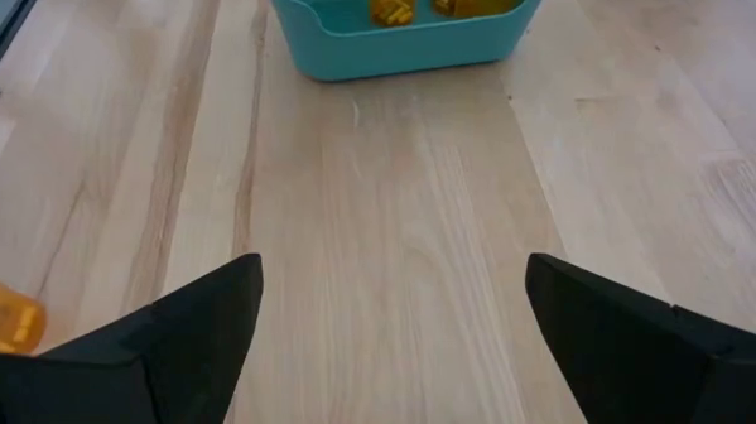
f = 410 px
gripper has to go right for the teal bin at 345,49?
No
how far forward along the tool axis is the small amber bottle at 386,6 relative to the finger tips
In cm, please. Roughly is fine. Spell it out.
Twenty-eight centimetres
Forward gap along the approach axis between gripper tips and the teal bin at 345,49? In cm, please. Roughly is fine. Spell it out.
Twenty centimetres
in gripper frame, up/down to the small amber bottle at 386,6? In cm, please. Roughly is fine. Spell it out.
Up: nine centimetres
Measure how far the teal bin at 345,49 sits above or below the gripper's centerline in the wrist view. In cm, please. Roughly is fine. Spell it out.
Up: five centimetres
